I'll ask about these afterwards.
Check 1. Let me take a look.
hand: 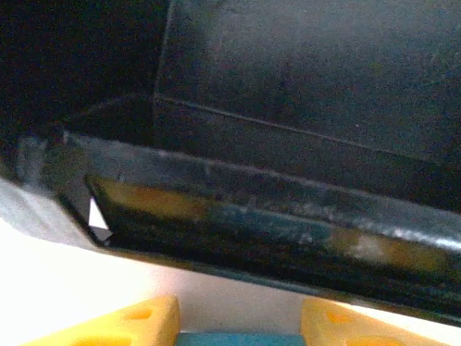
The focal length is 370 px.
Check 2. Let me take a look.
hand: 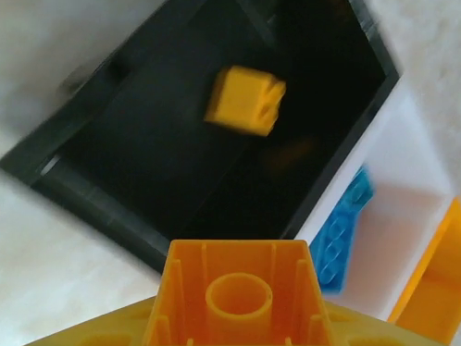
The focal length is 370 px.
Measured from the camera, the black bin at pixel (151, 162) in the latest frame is 8.7 inches away.
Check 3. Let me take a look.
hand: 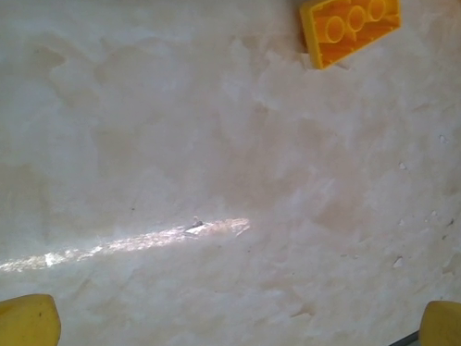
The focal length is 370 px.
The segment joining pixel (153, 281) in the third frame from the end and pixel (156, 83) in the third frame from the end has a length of 1.9 inches.
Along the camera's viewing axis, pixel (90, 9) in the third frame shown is 5.9 inches out.
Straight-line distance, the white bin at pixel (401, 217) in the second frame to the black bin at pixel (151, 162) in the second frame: 7.8 inches.
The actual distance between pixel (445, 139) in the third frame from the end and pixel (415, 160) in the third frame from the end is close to 0.4 inches.
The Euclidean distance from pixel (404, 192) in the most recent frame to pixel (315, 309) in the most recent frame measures 4.8 inches.
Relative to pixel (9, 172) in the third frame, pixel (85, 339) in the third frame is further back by 1.5 inches.
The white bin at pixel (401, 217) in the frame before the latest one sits 11.2 inches from the camera.
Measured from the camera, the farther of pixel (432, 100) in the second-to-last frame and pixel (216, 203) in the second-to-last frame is pixel (432, 100) in the second-to-last frame.
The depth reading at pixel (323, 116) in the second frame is 8.7 inches.
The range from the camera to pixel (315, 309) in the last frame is 11.2 inches.
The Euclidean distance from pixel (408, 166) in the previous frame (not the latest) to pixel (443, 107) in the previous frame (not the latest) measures 6.7 inches.
